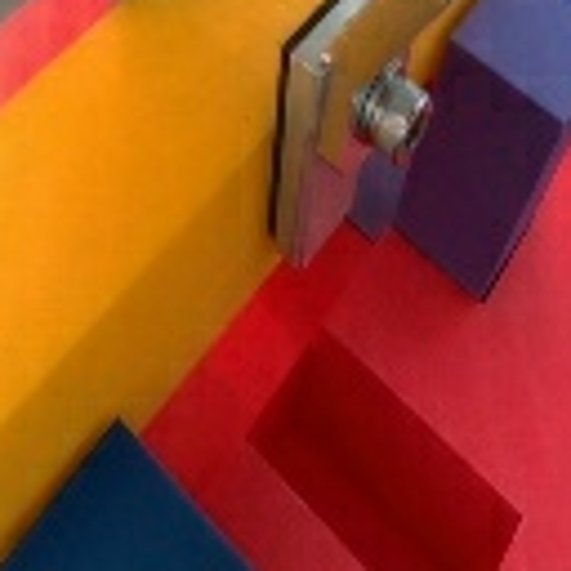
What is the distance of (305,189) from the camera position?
123 mm

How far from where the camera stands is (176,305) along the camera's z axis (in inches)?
4.64

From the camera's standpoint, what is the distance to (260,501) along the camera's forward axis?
171 mm

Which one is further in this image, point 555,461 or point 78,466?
point 555,461

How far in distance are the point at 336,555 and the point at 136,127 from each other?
94 mm

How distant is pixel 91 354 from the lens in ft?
0.33

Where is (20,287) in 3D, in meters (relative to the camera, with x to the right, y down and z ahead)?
(-0.039, 0.000, 0.099)

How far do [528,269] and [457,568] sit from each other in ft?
0.23

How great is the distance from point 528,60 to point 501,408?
0.222 feet

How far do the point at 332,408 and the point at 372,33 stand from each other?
0.12 meters

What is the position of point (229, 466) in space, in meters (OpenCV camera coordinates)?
(-0.014, 0.034, 0.174)

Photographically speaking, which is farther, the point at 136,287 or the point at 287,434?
the point at 287,434

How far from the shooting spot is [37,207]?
0.11 metres

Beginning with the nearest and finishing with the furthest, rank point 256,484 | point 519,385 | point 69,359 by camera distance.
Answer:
point 69,359
point 256,484
point 519,385

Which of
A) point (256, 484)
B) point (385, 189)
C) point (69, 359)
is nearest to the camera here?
point (69, 359)

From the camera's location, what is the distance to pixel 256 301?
0.680 ft

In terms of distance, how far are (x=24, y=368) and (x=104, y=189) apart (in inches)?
1.04

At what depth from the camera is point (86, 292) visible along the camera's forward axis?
3.95 inches

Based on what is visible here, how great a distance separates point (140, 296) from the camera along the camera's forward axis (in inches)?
4.18

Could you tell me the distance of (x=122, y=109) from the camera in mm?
117

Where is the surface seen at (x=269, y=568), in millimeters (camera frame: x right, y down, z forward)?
(-4, 50, 165)

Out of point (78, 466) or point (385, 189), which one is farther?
point (385, 189)

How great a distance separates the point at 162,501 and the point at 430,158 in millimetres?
108
